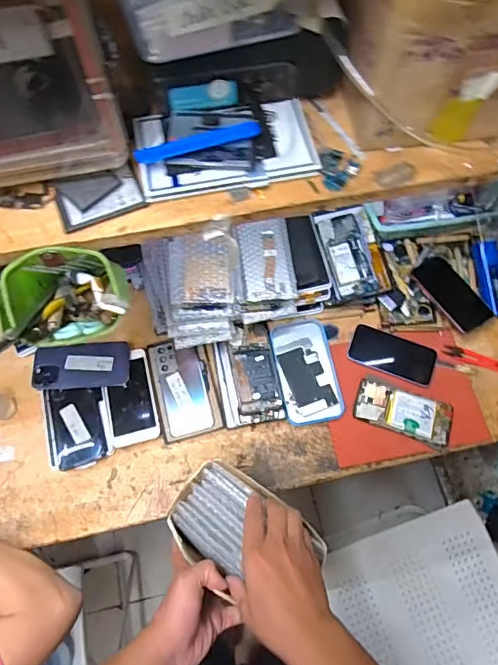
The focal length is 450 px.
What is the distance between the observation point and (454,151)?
452 mm

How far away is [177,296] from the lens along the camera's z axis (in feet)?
2.251

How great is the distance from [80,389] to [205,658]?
441 mm

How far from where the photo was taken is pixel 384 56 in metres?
0.365

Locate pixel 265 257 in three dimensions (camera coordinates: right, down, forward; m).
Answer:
(0.025, -0.119, 0.719)

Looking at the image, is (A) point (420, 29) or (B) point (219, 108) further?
(B) point (219, 108)

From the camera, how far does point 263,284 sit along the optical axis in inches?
27.67

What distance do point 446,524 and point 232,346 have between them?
627 millimetres

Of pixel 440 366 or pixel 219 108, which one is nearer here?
pixel 219 108

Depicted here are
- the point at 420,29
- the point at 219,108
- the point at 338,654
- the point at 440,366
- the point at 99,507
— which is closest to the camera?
the point at 420,29

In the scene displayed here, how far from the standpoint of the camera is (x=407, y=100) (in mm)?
398

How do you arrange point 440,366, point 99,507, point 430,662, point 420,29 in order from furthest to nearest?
point 430,662, point 440,366, point 99,507, point 420,29

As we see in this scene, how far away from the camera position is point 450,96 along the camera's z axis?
0.401m

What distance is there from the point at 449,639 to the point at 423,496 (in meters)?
0.533

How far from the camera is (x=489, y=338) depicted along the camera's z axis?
81.6cm

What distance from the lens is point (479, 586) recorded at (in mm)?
935

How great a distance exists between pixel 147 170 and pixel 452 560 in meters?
0.972

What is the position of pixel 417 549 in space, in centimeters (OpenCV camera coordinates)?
(35.6, 45.8, 95.7)

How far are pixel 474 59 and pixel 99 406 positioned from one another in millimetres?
674

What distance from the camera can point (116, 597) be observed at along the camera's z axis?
1327 millimetres

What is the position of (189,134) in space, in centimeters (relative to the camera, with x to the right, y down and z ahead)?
(-5.7, -18.7, 42.9)

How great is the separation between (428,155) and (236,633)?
0.551 meters
